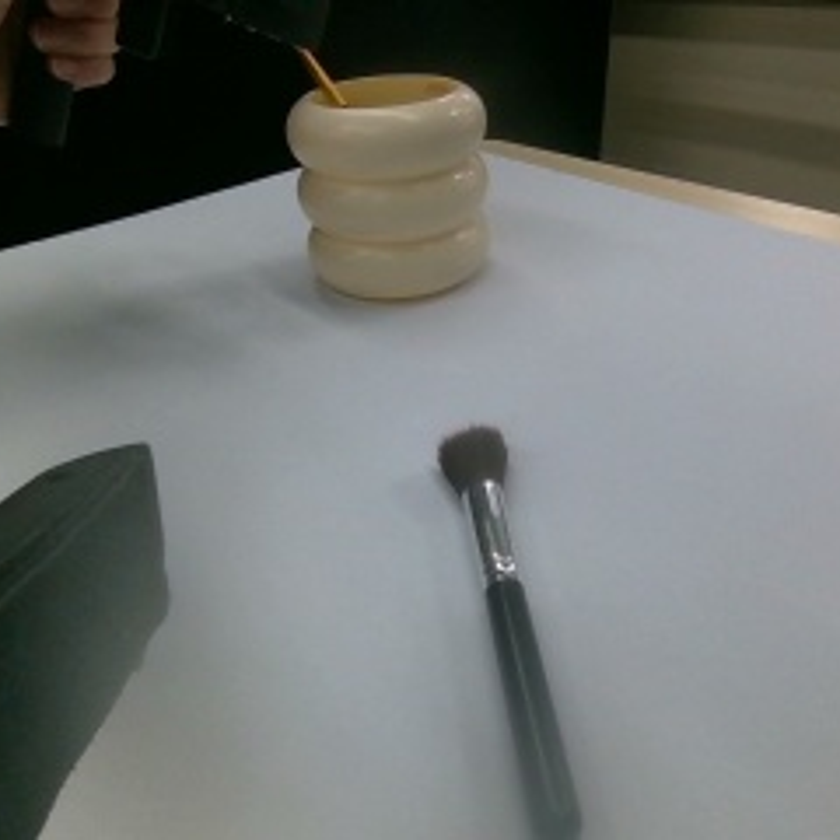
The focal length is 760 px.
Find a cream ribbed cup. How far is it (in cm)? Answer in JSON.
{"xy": [393, 183], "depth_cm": 36.9}
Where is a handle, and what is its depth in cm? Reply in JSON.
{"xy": [526, 687], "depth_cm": 19.4}
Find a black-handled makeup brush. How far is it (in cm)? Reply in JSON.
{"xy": [474, 453], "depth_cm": 26.9}
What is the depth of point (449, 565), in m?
0.245
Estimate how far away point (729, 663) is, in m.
0.207
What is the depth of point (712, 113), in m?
1.532
